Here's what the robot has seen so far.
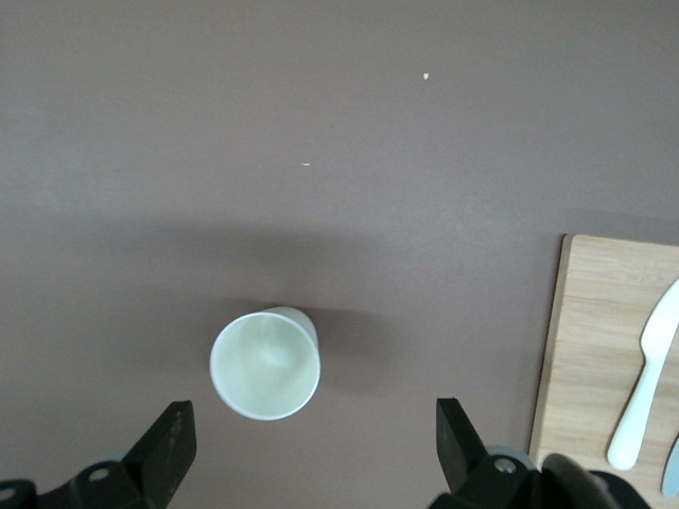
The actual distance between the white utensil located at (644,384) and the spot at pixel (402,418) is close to 201 mm.
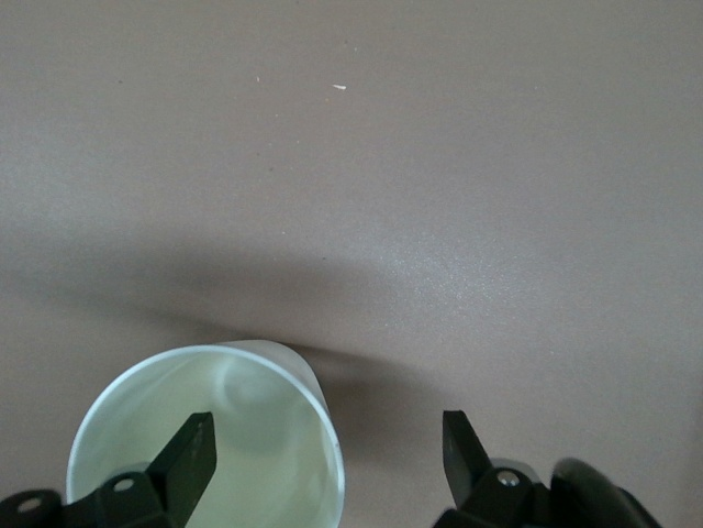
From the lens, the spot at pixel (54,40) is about 198 mm away.
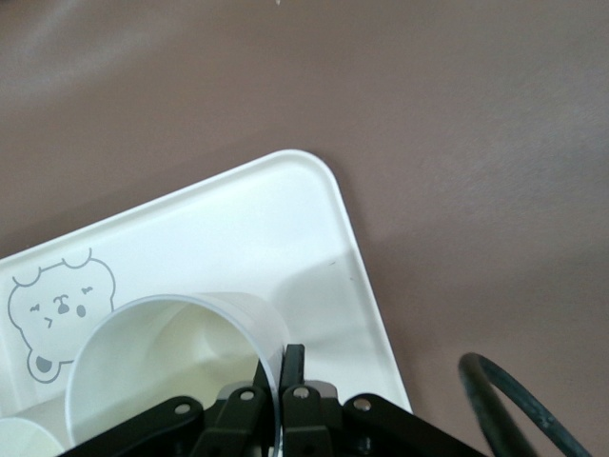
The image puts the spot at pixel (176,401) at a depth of 111 mm.
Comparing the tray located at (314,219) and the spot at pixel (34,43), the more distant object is the spot at pixel (34,43).
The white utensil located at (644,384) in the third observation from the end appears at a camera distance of 335 mm.
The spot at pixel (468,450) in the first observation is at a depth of 114 mm.
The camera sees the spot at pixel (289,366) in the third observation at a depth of 140 mm.
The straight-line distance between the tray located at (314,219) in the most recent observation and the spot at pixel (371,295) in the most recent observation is 63 mm.
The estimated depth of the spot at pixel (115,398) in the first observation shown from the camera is 372 mm.
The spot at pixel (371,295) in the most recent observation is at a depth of 236 mm.
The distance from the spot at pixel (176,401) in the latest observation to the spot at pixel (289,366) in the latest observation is 44 mm.
